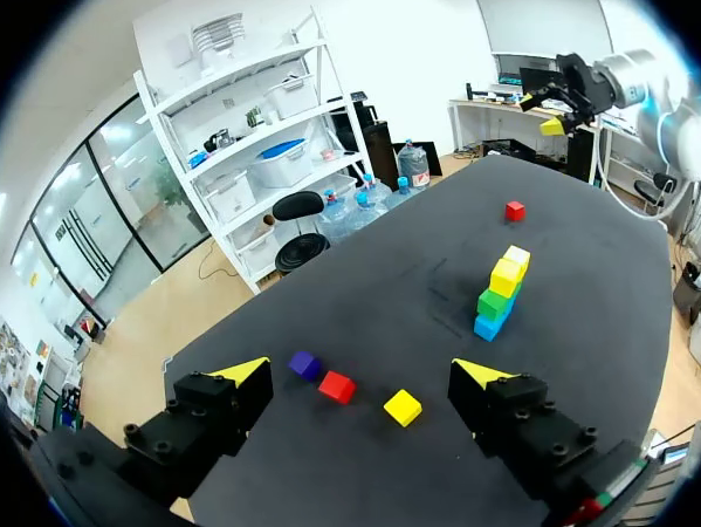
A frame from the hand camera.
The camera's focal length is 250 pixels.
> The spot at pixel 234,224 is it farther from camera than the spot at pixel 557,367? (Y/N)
Y
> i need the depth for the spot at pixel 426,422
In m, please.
0.23 meters
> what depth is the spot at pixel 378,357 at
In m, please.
0.32 meters
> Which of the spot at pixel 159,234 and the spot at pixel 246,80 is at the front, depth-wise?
the spot at pixel 246,80
